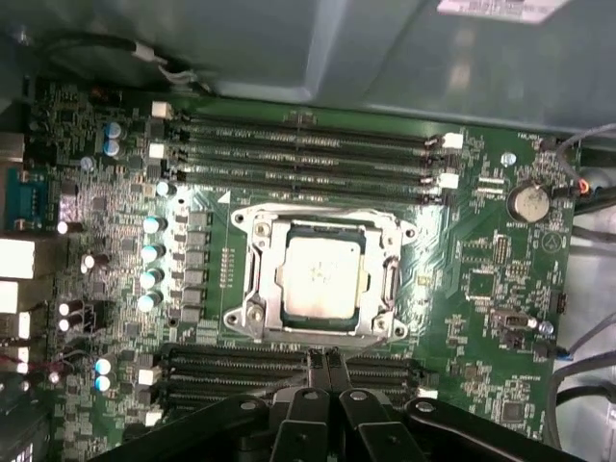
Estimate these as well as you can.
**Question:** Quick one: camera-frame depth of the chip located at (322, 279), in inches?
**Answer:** Close to 8.1in.

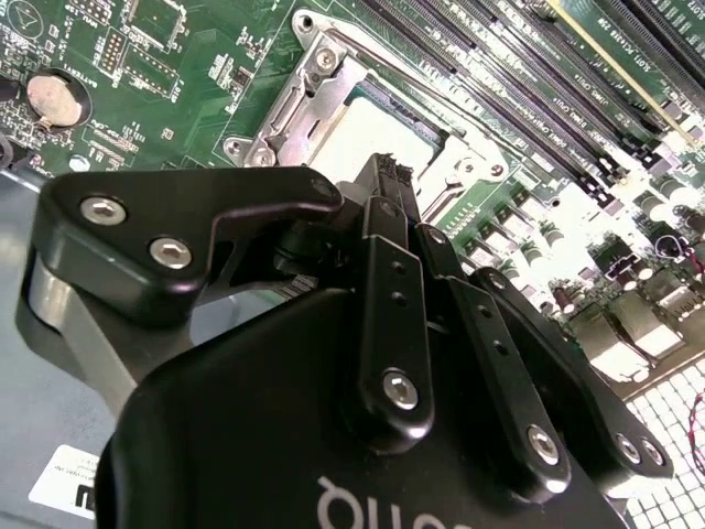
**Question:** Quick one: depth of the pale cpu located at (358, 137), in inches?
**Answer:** Close to 6.8in.

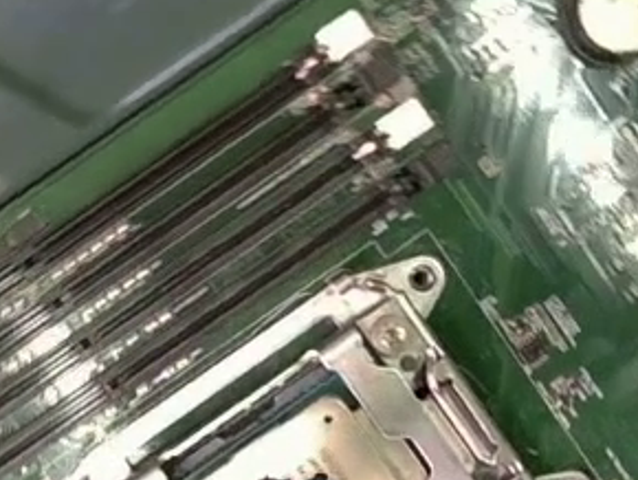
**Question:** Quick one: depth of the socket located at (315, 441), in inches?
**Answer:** Close to 7.1in.

